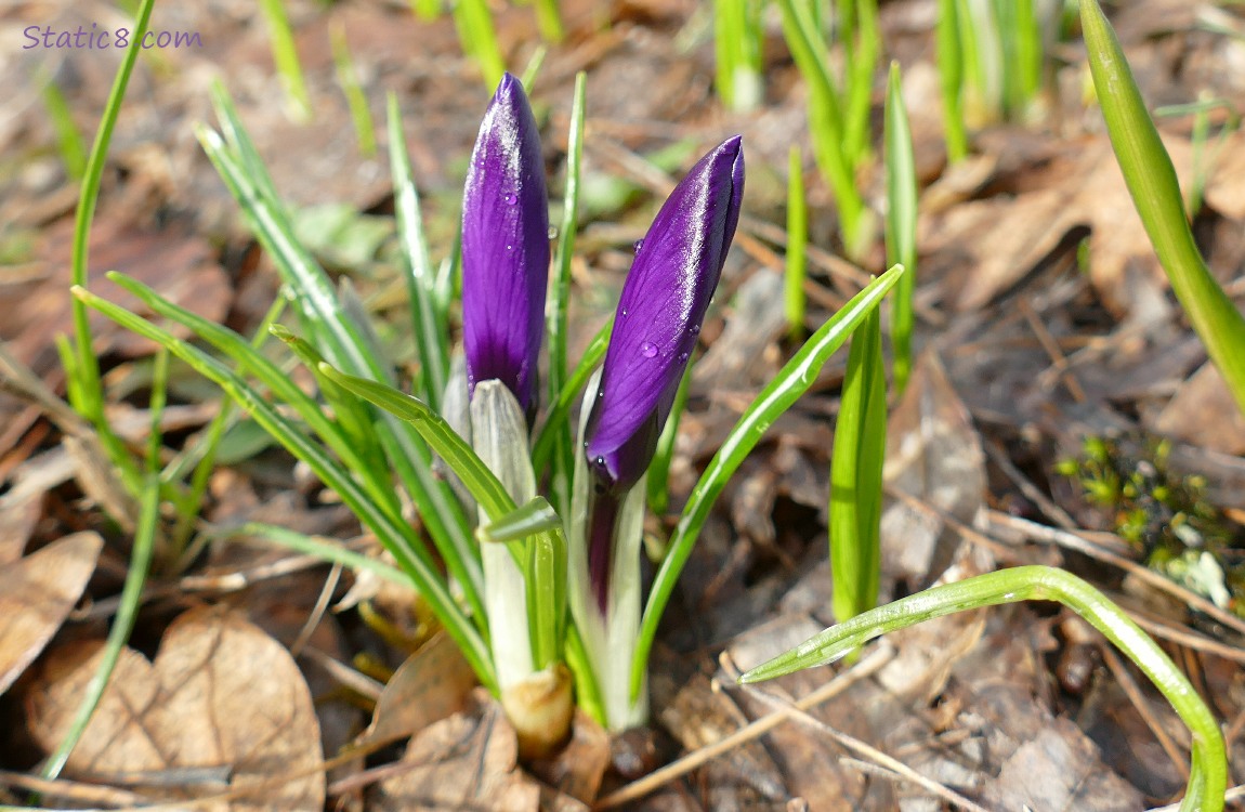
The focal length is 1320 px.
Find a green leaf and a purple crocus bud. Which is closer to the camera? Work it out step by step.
Green leaf: pixel (563, 291), depth ≈ 15.5 cm
Purple crocus bud: pixel (655, 341), depth ≈ 12.6 cm
Compare the depths: 12.6 < 15.5
Closer: purple crocus bud
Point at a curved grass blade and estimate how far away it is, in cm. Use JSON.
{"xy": [132, 577], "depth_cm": 17.1}
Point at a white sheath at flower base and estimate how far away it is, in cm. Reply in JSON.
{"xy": [508, 586], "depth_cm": 14.7}
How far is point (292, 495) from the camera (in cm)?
19.6
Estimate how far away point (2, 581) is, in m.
0.170
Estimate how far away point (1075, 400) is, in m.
0.196
